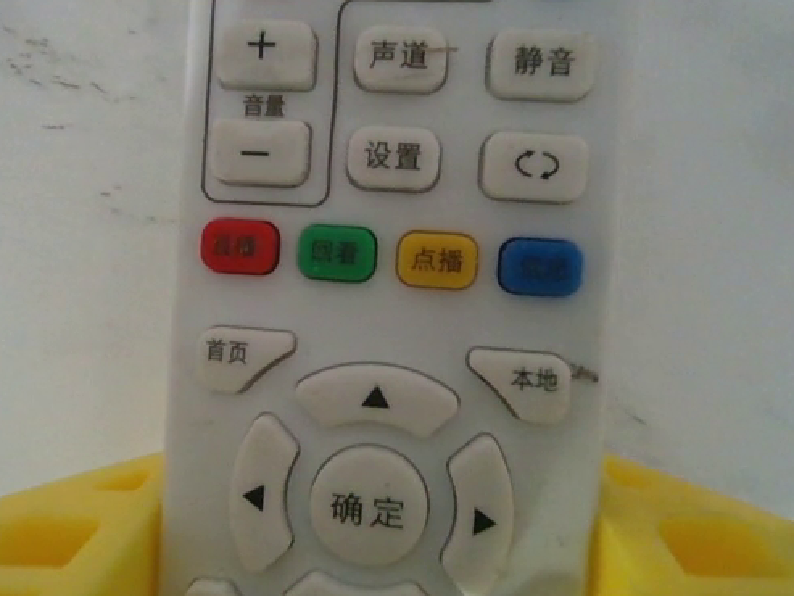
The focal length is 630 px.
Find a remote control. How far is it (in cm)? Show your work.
Location: (395, 206)
Endpoints: (178, 275), (604, 300)
Apparent span = √((604 − 178)² + (300 − 275)²) = 427 px
Real span ≈ 4.5 cm
Depth = focal length × real span ÷ apparent span = 630 × 4.5 ÷ 427 = 6.6 cm
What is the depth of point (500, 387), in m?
0.065
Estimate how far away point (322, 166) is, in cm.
6.7
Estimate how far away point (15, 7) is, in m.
0.102
